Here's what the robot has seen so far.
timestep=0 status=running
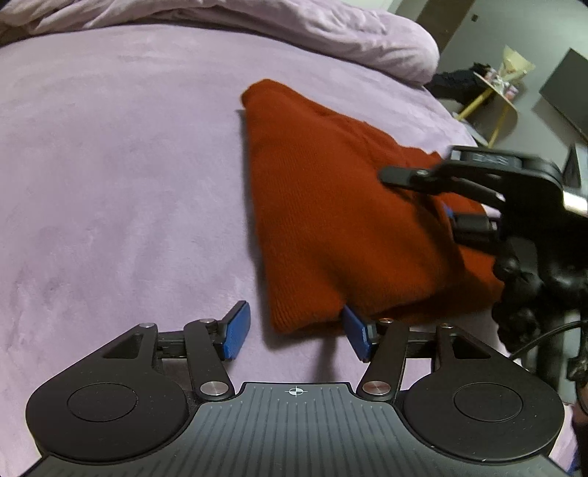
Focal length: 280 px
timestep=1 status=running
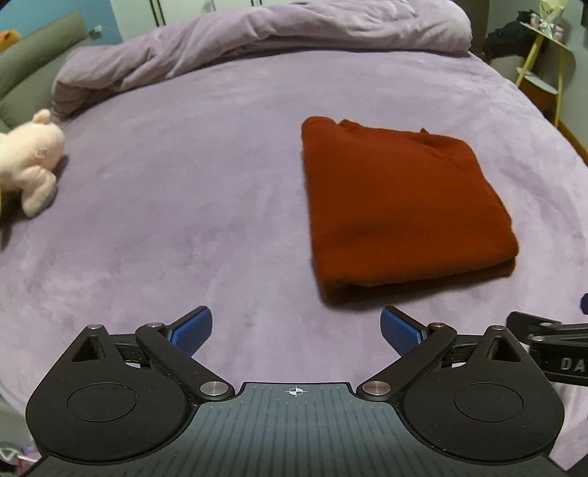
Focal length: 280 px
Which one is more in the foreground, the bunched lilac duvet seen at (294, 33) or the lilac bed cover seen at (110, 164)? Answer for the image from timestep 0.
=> lilac bed cover
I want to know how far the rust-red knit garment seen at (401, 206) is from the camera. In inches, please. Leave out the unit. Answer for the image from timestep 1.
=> 9.6
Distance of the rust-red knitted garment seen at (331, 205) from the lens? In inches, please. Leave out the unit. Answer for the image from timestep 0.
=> 6.5
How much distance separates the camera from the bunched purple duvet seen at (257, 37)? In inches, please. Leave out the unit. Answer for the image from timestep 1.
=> 26.0
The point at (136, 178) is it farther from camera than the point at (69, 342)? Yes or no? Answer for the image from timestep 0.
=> yes
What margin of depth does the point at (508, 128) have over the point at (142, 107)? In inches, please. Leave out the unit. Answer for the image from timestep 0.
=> 49.6
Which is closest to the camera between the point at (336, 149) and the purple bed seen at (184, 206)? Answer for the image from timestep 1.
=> point at (336, 149)
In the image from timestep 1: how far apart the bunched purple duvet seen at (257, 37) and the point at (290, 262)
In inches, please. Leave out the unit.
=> 29.8
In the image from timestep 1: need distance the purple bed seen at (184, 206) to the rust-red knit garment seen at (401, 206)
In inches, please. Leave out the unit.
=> 10.7
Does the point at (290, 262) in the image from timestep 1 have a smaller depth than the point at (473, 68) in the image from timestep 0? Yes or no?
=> yes
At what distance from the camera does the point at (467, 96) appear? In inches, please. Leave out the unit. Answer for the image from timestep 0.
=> 65.1
